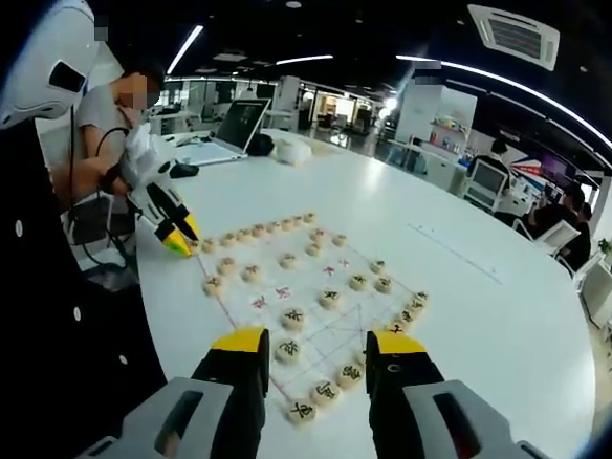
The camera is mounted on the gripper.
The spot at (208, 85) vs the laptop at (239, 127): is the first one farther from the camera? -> Yes.
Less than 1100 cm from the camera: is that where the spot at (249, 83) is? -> Yes.
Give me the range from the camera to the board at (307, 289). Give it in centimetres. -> 30.0
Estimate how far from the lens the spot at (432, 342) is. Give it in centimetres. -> 23.3
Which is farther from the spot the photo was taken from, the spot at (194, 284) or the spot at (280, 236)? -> spot at (280, 236)
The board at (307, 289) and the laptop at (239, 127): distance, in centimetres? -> 80.2
